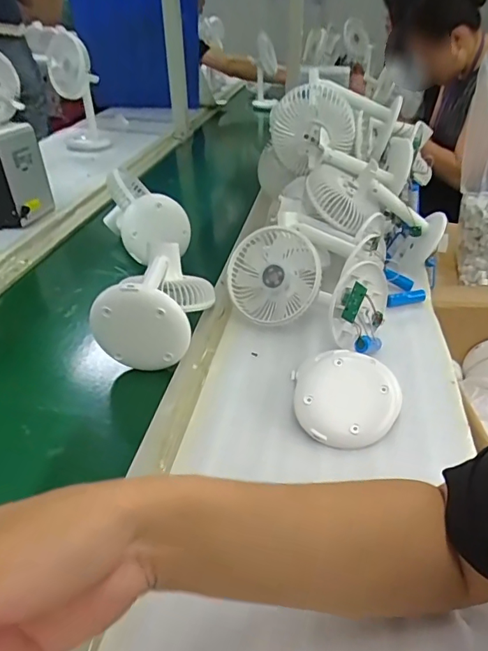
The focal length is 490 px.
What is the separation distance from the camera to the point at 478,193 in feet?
3.22

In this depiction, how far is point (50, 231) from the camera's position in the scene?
0.97 metres

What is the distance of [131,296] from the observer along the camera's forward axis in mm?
562

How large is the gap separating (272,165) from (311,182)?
108mm

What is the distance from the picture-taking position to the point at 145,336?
58.6 cm

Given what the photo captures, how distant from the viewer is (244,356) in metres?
0.62

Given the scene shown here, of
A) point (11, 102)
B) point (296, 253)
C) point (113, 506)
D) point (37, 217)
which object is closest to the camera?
point (113, 506)

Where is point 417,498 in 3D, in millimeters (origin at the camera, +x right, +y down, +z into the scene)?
(118, 117, 304)

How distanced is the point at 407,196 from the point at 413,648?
2.277 feet

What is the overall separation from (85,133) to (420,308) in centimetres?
115.3

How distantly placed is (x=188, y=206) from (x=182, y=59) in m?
0.43

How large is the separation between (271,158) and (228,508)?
738 mm

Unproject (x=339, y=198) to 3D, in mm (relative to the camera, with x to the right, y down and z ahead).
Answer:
(150, -186, 781)

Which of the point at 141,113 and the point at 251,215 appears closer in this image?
the point at 251,215

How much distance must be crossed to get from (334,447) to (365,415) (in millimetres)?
47

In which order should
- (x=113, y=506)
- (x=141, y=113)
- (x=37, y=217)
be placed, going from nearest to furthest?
(x=113, y=506), (x=37, y=217), (x=141, y=113)

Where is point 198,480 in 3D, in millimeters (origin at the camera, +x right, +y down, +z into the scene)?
(-23, 82, 248)

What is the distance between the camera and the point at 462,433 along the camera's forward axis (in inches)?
19.51

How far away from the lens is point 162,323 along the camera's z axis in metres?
0.57

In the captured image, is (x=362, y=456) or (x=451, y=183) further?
(x=451, y=183)

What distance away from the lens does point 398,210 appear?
0.79 metres

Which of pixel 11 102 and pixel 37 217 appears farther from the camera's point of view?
pixel 11 102

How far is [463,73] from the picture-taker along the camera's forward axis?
1.34 metres
